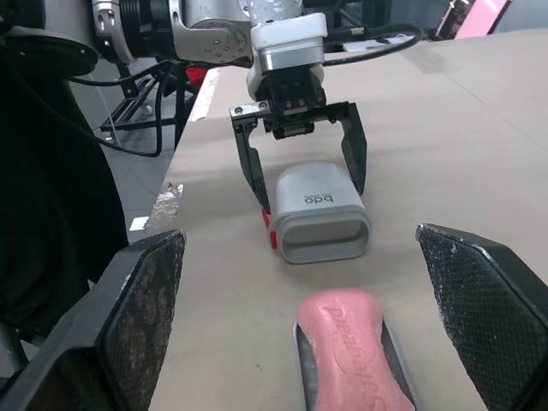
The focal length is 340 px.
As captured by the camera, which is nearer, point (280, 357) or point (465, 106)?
point (280, 357)

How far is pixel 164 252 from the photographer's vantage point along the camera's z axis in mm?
82

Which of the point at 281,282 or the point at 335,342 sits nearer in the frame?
the point at 335,342

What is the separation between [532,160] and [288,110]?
0.837 feet

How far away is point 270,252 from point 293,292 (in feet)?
0.139

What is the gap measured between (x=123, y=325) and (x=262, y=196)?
21.2 centimetres

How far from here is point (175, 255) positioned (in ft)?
0.293

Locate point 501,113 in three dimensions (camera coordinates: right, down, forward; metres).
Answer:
(0.276, -0.115, 0.405)

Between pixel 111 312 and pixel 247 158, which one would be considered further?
pixel 247 158

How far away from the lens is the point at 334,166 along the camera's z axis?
26.7 cm

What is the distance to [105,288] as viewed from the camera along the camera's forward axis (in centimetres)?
6.4

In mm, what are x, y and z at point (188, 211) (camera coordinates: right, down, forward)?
(-80, 4, 310)

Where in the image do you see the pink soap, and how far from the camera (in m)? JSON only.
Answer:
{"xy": [354, 348], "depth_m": 0.160}

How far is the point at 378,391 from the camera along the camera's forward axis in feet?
0.475

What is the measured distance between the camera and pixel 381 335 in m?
0.190

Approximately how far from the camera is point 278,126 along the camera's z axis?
0.923ft

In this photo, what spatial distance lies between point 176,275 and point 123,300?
28 millimetres

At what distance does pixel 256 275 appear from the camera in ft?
0.797
